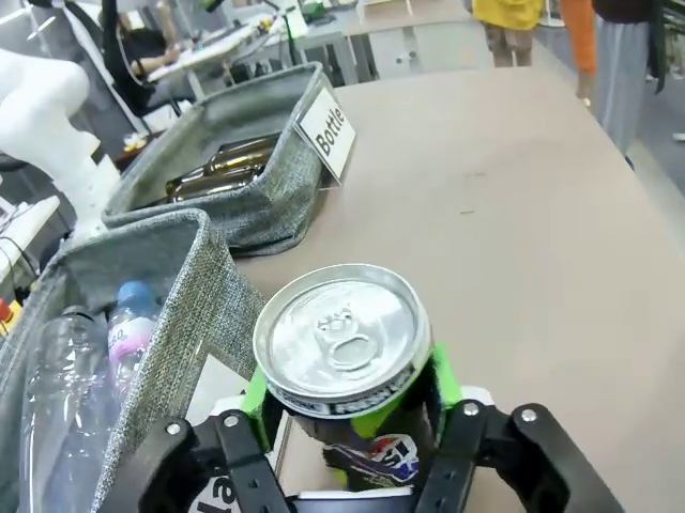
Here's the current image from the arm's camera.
Pick the farther one: the can at x=343, y=358 or the point at x=648, y=385. -> point at x=648, y=385
From where this photo was taken, how far away is the point at x=369, y=352? Give it in metres. Digits only. -> 0.11
How far off is the point at x=33, y=238 from whoever took this picture? Give it in metres. Digits only. -> 0.74
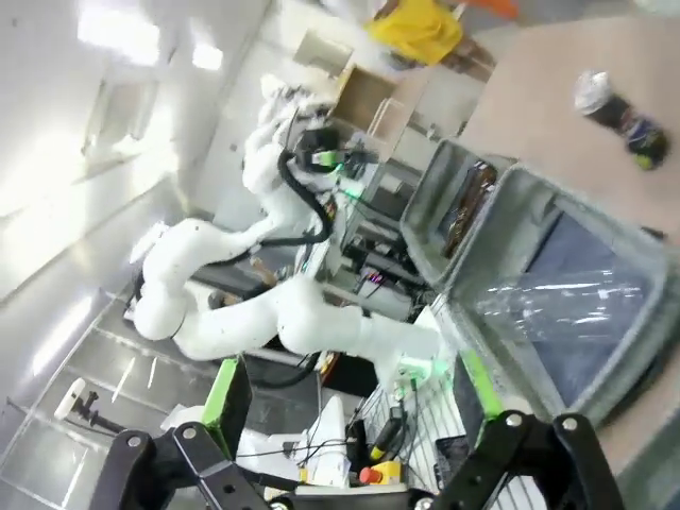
Pick the farther one: the point at x=191, y=62 or the point at x=626, y=462. -> point at x=191, y=62
From where this photo was taken, how far away is the black can at x=611, y=106? Give it in metres. Digits only. -> 0.29
How far off is the point at x=659, y=346 from whoever took this picture? Give it in metres. Digits only. -> 0.24
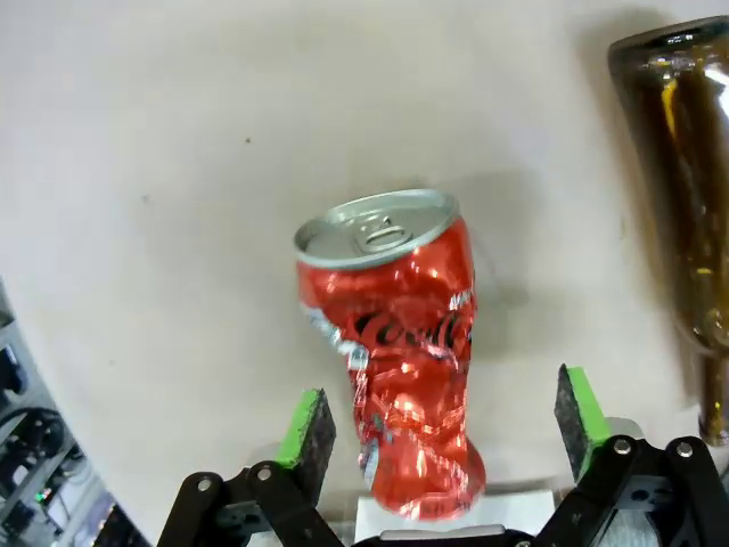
Pick the farther one: the point at x=473, y=358 or the crushed red metal can at x=399, y=343. -> point at x=473, y=358
From where this photo was taken, how far away is the point at x=104, y=339? Give it in metres. Digits only. -> 0.18
How far off is the point at x=345, y=95 from whoever took this picture? Give it in metres. Digits only. -> 0.13
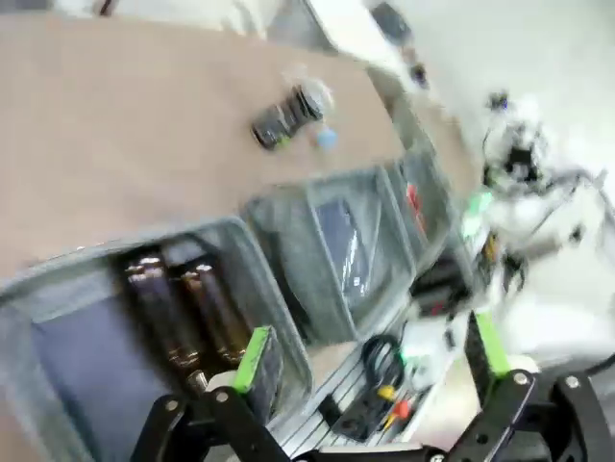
Pick the farther one: the black can at x=284, y=117 or the point at x=432, y=282. -> point at x=432, y=282
From where this photo was taken, how far away is the point at x=576, y=52? Give it in metres. Digits only. -> 2.01
How far off is the point at x=176, y=205 from whoever took this picture? Give it in metres. Digits only. -> 0.39
